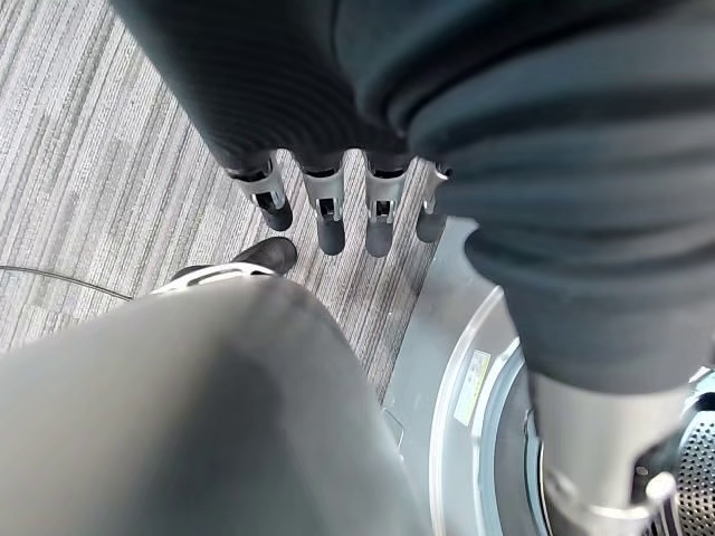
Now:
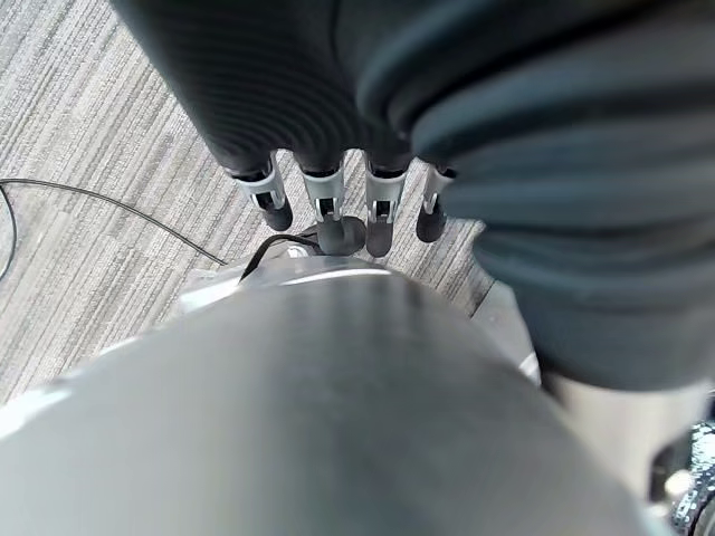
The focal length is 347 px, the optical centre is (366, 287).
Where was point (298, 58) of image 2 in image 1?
on the gripper
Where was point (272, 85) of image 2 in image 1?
on the gripper
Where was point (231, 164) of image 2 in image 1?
on the gripper
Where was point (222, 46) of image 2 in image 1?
on the gripper
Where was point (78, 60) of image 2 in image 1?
out of view
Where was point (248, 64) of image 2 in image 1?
on the gripper
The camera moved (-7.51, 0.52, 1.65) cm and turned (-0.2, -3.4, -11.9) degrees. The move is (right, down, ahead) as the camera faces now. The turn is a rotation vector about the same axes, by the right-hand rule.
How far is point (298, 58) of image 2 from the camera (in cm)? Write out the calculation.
Same point in image 1: it moves with the camera, so can't triangulate
Depth: about 6.3 cm
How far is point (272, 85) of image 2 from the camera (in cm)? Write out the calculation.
Same point in image 1: it moves with the camera, so can't triangulate
Depth: about 7.0 cm
